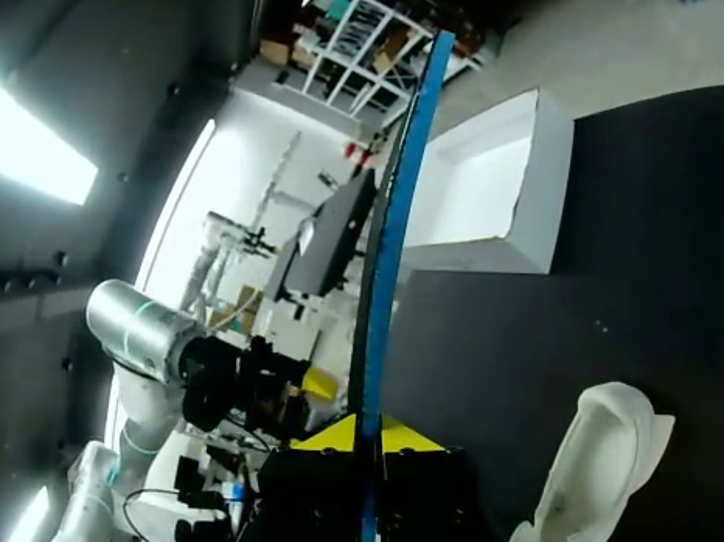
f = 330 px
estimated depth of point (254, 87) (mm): 4228
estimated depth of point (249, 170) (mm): 4427
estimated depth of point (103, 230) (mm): 3456
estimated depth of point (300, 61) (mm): 3865
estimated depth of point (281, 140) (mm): 4561
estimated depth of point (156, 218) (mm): 3916
